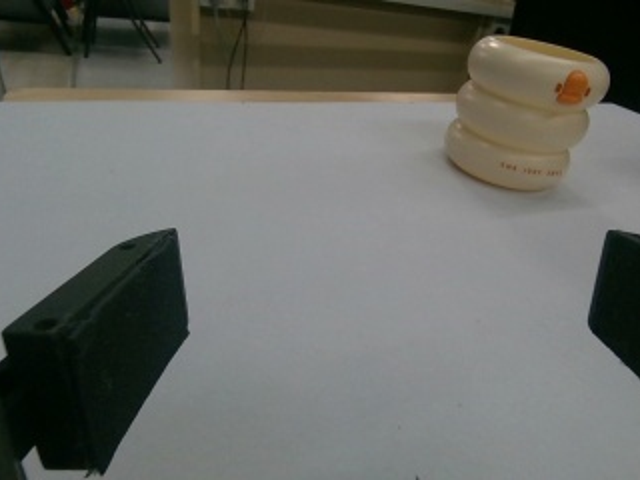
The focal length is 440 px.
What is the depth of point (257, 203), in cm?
27.8
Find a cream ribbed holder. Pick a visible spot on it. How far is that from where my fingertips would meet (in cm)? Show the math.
Where the fingertips would meet: at (378, 269), depth ≈ 11.4 cm
Cream ribbed holder: at (529, 95), depth ≈ 30.0 cm
Forward = object depth − fingertip depth = 30.0 − 11.4 = 18.6 cm
Right of the fingertips ≈ 12.0 cm
Down from the fingertips ≈ -10.8 cm
Total distance = √(forward² + right² + down²) = √(18.6² + 12.0² + (-10.8)²) = 24.6 cm
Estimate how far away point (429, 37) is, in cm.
178.2
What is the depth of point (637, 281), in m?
0.088
